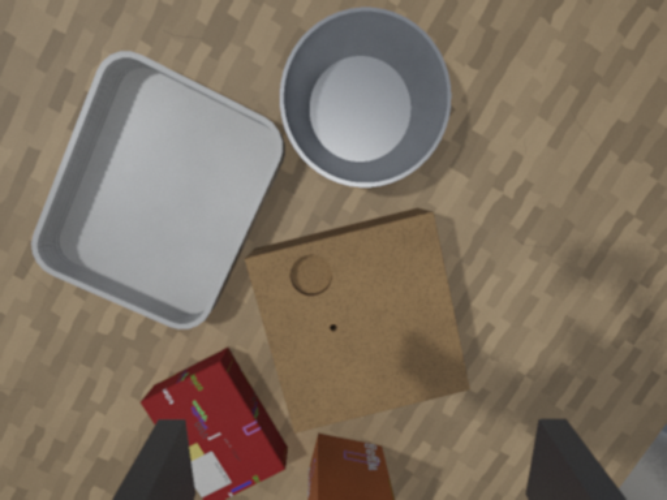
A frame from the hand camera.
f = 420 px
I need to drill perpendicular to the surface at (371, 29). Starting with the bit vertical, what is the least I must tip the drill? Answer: 67 degrees
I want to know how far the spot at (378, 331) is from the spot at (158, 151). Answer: 18.2 centimeters
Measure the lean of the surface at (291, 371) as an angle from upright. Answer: 90 degrees
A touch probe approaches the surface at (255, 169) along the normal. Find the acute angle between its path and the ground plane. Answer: 90 degrees
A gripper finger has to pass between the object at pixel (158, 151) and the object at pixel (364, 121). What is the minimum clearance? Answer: 0.8 centimeters
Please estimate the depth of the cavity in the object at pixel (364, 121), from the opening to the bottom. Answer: 3.2 centimeters
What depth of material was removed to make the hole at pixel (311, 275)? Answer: 0.7 centimeters
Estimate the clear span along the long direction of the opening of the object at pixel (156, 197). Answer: 13.7 centimeters
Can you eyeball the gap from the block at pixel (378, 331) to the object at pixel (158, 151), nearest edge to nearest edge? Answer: 0.7 centimeters
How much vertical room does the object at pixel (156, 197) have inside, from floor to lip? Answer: 2.3 centimeters
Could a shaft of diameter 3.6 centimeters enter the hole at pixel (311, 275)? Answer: no
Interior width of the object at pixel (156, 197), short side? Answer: 10.9 centimeters
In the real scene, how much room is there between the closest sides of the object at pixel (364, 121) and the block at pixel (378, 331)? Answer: 2.2 centimeters
